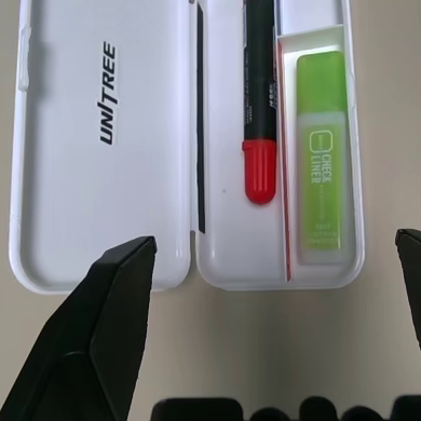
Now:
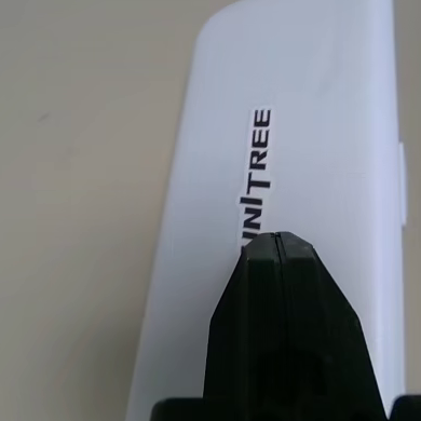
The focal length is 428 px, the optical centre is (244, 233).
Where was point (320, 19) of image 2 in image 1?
out of view
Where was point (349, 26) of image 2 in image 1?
out of view
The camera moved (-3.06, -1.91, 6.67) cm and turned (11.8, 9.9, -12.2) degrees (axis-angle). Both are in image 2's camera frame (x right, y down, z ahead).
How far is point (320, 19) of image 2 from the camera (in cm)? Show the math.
Match in image 1: out of view, so can't triangulate
Depth by eye: about 14.6 cm
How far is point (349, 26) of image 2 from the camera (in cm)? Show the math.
Match in image 1: out of view, so can't triangulate
Depth by eye: about 13.9 cm
